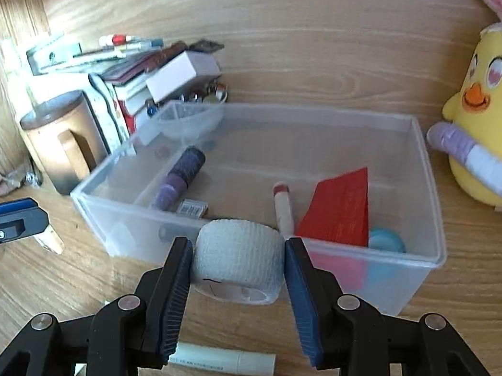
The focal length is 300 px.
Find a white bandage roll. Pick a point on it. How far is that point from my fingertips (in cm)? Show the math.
Where the fingertips would meet: at (238, 255), depth ~ 12.9 cm
White bandage roll: at (239, 257), depth ~ 10.3 cm
Ahead = object depth - fingertip depth = 10.3 - 12.9 = -2.6 cm
Right of the fingertips ~ 0.0 cm
Down from the fingertips ~ -0.7 cm
Total distance = sqrt(ahead**2 + right**2 + down**2) = sqrt((-2.6)**2 + 0.0**2 + (-0.7)**2) = 2.7 cm
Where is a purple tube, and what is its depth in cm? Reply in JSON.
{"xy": [191, 161], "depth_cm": 30.8}
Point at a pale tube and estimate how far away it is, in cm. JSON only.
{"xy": [210, 358], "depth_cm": 15.7}
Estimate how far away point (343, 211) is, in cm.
21.7
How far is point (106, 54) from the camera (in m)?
0.329
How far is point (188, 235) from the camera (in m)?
0.180
